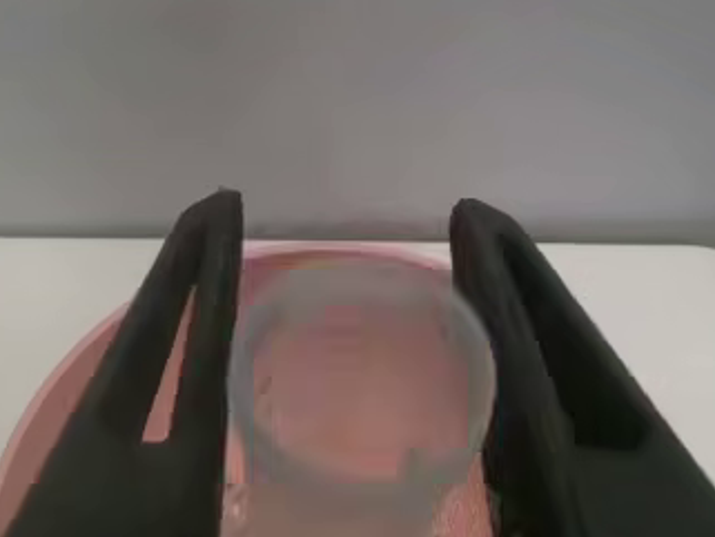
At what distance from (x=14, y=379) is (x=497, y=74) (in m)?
0.199

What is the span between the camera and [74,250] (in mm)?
288

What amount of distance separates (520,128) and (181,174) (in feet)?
0.404

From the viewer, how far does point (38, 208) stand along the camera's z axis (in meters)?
0.280

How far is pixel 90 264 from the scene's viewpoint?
0.932ft

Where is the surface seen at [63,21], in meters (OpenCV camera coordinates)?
(-0.090, -0.076, 0.211)

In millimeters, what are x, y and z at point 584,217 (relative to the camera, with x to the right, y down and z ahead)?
(88, -20, 293)

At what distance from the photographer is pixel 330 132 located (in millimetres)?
253

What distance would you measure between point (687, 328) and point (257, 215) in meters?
0.166

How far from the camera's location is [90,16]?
21.1 centimetres

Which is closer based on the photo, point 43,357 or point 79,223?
point 43,357

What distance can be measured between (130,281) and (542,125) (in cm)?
16.4

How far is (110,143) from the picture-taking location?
0.253 m

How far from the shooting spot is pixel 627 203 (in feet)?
0.944

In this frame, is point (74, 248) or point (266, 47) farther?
point (74, 248)

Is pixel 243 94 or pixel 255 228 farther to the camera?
pixel 255 228

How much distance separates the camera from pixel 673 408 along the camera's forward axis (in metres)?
0.258

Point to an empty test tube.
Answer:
[355,388]
